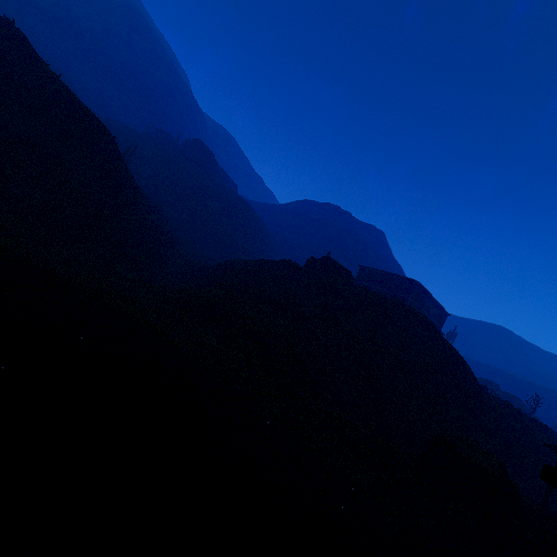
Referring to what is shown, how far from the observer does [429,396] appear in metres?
23.5

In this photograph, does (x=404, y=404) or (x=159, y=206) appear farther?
(x=159, y=206)

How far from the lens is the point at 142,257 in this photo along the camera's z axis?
89.9ft

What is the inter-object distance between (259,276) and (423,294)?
959 inches

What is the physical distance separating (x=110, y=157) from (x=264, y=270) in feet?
50.3

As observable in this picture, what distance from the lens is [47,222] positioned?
20.3 metres

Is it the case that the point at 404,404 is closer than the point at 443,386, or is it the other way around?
the point at 404,404

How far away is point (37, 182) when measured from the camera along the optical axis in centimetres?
2074

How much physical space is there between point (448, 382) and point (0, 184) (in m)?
29.5

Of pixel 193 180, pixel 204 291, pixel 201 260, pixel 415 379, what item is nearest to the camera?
pixel 204 291

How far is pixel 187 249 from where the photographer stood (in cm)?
4302

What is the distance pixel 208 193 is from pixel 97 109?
35554 millimetres

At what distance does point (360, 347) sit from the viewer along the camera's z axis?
23.9m

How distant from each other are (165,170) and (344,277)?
3857 centimetres

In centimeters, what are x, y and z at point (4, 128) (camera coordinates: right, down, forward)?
(-1683, -916, 2025)

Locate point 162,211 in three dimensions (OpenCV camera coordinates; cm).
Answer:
(-1477, -863, 4476)

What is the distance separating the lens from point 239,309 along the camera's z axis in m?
20.2

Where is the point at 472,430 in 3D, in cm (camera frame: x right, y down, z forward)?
(1148, 896, 2402)

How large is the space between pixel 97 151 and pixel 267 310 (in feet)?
56.1

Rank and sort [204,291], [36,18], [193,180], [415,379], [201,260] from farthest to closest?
1. [36,18]
2. [193,180]
3. [201,260]
4. [415,379]
5. [204,291]

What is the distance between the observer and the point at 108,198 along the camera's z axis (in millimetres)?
25511

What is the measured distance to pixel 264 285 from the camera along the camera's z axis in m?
27.7

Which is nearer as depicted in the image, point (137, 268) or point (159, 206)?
point (137, 268)
